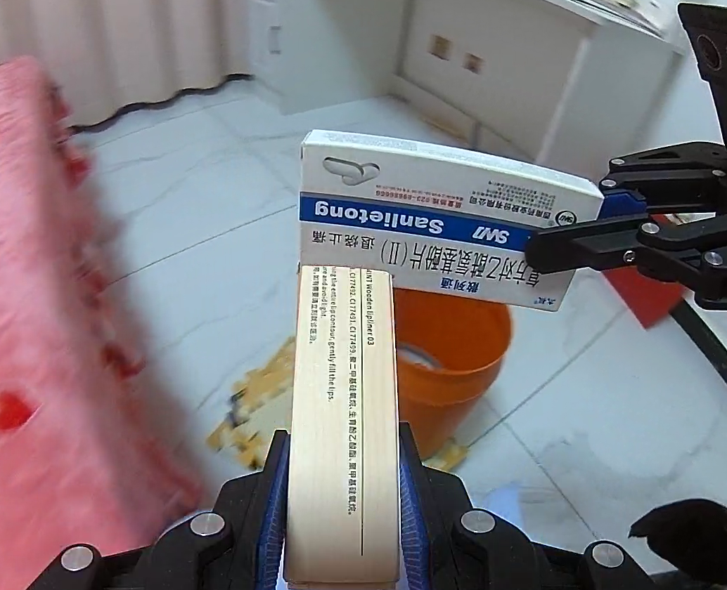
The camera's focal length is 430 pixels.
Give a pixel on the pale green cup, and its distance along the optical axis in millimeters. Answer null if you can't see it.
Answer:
null
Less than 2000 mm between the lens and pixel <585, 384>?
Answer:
Yep.
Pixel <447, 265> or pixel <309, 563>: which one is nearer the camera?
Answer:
Pixel <309, 563>, it seems.
